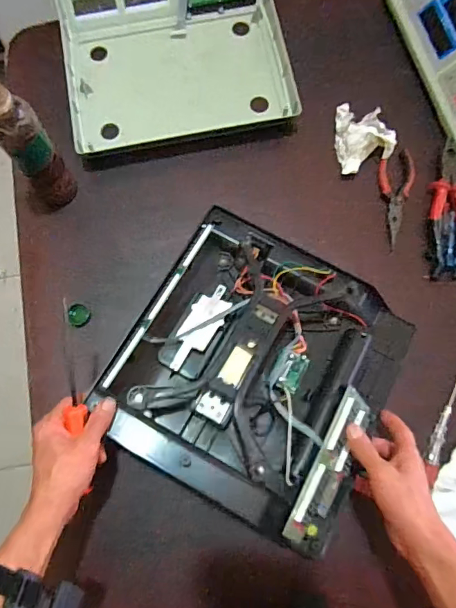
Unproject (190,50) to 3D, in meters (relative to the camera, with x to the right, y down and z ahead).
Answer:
(-0.064, -0.422, 0.769)

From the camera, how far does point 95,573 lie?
1.822 ft

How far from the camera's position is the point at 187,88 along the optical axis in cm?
75.2

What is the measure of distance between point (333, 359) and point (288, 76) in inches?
16.92

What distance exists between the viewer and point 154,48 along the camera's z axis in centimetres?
76.9

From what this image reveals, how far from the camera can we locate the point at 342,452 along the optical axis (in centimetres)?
53.0

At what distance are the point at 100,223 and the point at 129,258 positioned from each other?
71mm

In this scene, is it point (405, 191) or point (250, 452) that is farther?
point (405, 191)

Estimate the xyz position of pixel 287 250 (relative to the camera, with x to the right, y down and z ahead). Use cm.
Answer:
(7.9, -7.2, 62.8)

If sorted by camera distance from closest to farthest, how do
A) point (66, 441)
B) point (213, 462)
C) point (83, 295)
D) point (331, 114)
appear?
point (66, 441) < point (213, 462) < point (83, 295) < point (331, 114)

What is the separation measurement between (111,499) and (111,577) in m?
0.095

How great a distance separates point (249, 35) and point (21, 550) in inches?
31.11

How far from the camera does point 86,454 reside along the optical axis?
467 mm

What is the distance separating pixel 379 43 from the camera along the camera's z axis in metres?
0.772

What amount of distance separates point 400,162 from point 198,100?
0.329 metres

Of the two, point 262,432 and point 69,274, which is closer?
point 262,432

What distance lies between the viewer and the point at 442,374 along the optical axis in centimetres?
63.4

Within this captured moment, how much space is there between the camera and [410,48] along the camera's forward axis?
0.751 meters

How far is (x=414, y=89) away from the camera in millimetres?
741

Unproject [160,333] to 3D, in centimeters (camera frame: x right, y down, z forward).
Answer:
(-9.0, 3.9, 59.5)

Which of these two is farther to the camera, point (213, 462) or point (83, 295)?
point (83, 295)

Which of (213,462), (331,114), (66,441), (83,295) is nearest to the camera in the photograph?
(66,441)

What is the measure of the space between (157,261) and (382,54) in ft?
1.631
